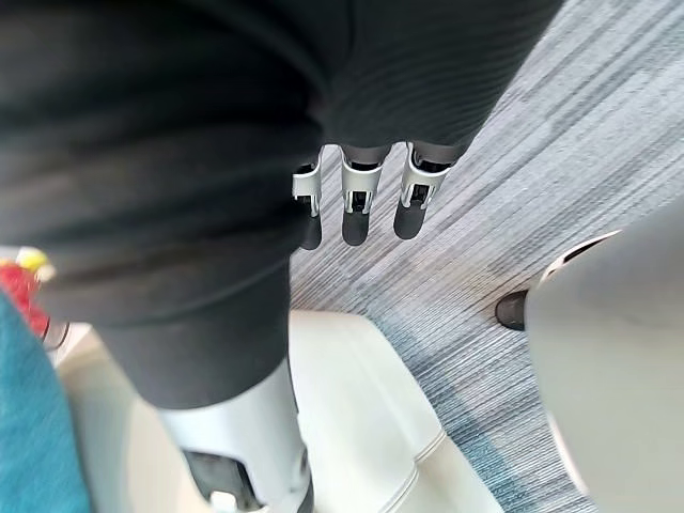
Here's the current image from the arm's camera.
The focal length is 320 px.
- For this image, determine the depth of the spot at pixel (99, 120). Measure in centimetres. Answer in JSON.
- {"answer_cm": 4}
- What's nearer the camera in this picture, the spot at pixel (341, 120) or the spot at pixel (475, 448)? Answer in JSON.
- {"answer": "spot at pixel (341, 120)"}
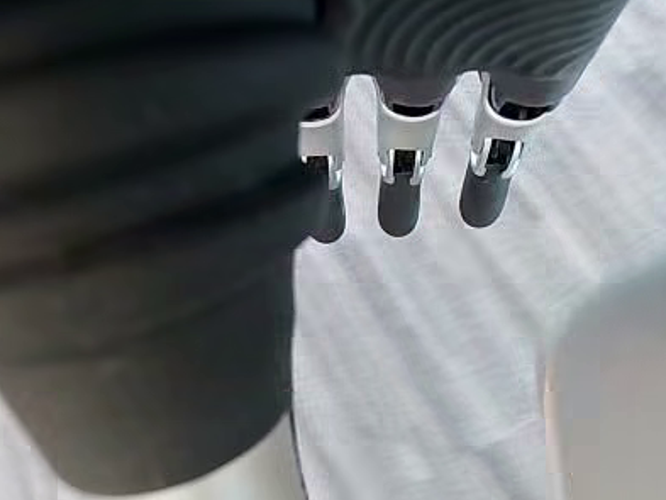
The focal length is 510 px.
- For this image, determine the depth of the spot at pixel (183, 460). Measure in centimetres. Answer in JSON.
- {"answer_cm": 6}
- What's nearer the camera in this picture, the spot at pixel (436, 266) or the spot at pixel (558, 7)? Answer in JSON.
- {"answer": "spot at pixel (558, 7)"}
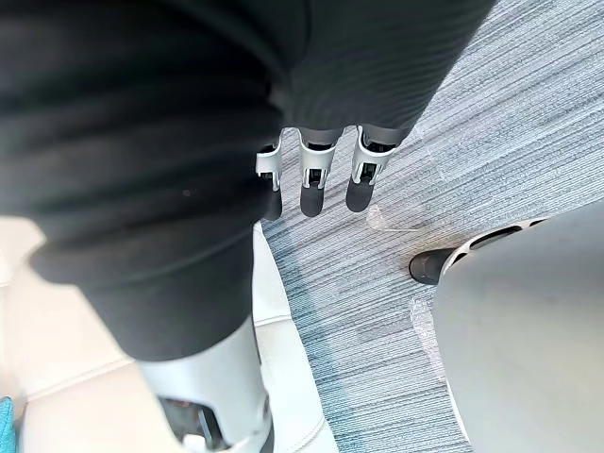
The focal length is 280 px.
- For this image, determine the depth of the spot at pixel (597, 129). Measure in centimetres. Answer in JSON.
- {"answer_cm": 47}
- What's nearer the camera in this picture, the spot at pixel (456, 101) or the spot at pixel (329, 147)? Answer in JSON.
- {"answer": "spot at pixel (329, 147)"}
